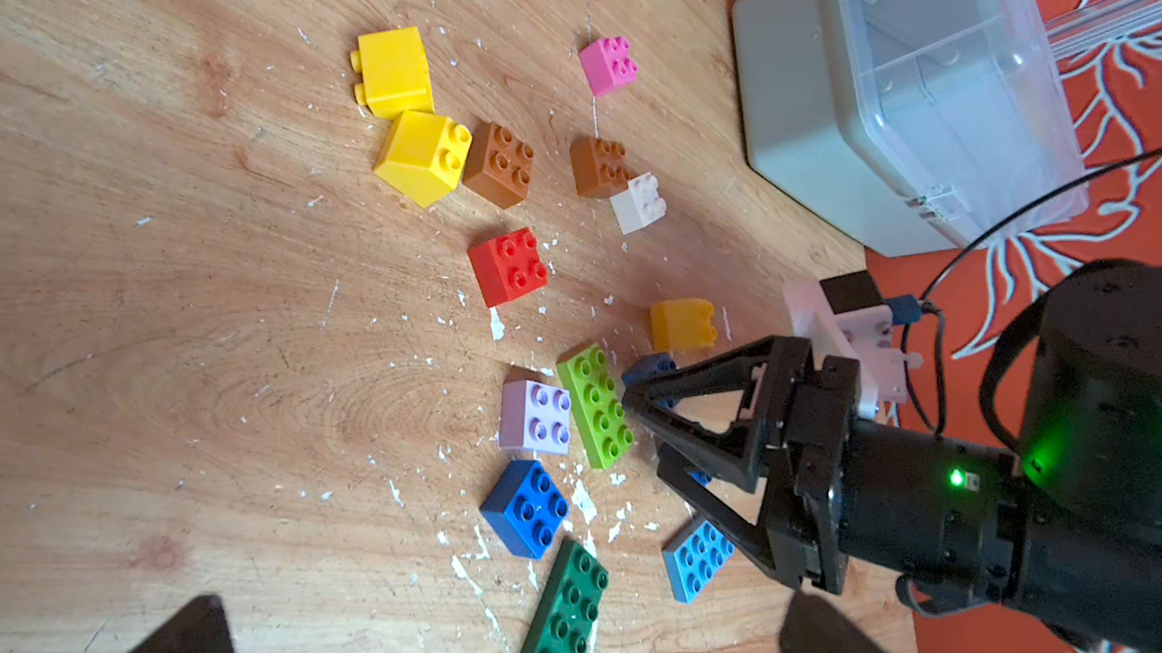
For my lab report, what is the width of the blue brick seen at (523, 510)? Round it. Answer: 4 centimetres wide.
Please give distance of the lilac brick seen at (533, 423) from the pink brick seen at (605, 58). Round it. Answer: Just about 25 centimetres.
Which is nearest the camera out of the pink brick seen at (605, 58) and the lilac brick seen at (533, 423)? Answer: Pretty sure it's the lilac brick.
